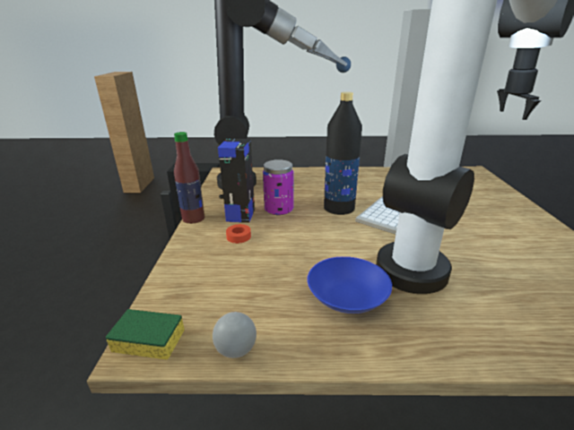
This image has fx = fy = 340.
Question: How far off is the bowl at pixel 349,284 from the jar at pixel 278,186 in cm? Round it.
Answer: 34 cm

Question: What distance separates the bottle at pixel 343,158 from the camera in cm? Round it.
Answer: 86 cm

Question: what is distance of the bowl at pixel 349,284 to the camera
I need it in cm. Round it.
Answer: 67 cm

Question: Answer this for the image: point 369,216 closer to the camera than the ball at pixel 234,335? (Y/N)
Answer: N

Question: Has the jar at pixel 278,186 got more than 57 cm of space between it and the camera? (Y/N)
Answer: Y

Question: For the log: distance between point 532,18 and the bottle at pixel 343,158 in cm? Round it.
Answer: 48 cm

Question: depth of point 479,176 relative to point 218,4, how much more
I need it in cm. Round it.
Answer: 31 cm

